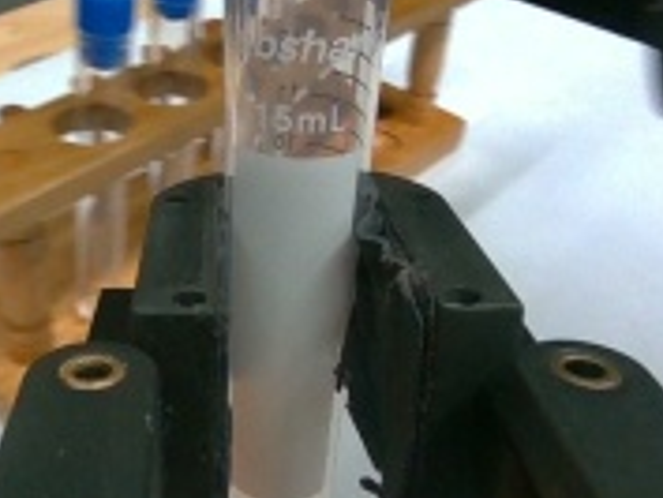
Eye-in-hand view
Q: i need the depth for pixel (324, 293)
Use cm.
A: 8.6 cm
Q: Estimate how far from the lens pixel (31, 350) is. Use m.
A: 0.238 m
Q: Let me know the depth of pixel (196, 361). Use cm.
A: 7.1 cm
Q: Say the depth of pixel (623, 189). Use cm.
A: 37.6 cm
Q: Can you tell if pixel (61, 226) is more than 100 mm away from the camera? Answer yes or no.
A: yes
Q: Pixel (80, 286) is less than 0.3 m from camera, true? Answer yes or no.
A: yes
